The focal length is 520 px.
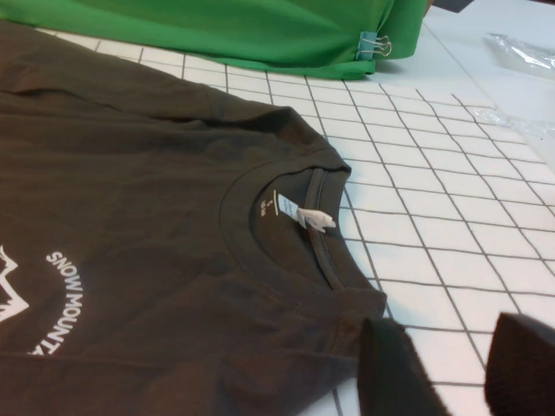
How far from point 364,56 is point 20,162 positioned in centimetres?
42.3

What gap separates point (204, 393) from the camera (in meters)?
0.26

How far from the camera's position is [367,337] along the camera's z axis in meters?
0.10

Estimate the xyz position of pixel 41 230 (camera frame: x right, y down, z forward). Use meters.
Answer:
(-0.149, 0.014, 0.327)

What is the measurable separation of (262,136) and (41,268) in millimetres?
236

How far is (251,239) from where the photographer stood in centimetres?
35.9

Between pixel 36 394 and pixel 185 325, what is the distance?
83mm

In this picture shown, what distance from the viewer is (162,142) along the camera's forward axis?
0.43m

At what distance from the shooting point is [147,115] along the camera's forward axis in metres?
0.47

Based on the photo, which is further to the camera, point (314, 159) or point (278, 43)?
point (278, 43)

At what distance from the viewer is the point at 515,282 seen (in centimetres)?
38.3

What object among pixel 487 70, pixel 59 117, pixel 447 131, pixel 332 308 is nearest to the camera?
pixel 332 308

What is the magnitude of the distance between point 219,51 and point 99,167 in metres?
0.28

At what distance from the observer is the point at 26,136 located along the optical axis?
401 mm

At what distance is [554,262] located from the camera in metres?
0.41

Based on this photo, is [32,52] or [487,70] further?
[487,70]

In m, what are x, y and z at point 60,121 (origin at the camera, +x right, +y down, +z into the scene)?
(-0.174, -0.069, 0.417)

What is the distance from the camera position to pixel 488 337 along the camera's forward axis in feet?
1.09

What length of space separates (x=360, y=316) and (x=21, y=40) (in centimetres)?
43.4

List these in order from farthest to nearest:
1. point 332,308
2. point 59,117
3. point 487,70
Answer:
point 487,70 > point 59,117 > point 332,308

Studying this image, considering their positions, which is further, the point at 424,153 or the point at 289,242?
the point at 424,153

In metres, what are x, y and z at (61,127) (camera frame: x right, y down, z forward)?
(-0.172, -0.064, 0.413)

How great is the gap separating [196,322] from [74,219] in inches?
4.52
